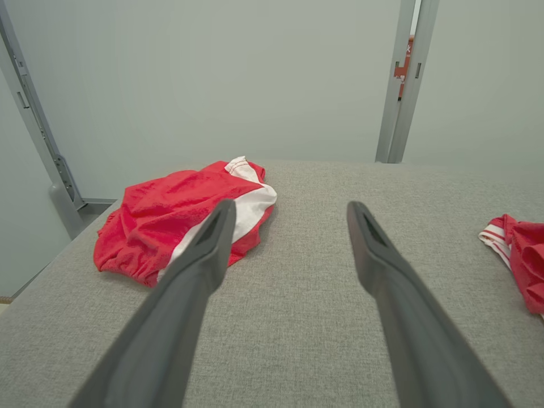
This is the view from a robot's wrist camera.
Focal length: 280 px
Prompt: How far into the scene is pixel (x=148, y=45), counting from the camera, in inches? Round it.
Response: approx. 27 inches

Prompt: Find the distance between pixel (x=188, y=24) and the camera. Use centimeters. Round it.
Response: approx. 64 centimeters

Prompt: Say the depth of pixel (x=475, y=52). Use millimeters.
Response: approx. 602 millimeters

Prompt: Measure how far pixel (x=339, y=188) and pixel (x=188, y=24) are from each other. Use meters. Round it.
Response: approx. 0.56 meters

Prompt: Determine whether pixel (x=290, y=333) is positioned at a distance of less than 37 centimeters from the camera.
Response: yes

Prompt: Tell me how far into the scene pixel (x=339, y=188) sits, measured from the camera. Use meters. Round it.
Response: approx. 0.38 meters

